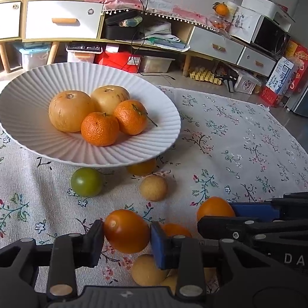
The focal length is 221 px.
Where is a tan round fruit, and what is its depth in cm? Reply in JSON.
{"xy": [153, 188], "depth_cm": 19.1}
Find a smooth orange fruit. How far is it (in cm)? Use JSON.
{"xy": [127, 231], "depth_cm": 13.3}
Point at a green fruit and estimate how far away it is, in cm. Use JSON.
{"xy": [86, 182], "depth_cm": 17.6}
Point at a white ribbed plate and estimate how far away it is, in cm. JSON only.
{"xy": [21, 127], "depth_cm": 18.5}
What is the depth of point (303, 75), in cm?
124.0
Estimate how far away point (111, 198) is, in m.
0.194
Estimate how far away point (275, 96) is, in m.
1.416
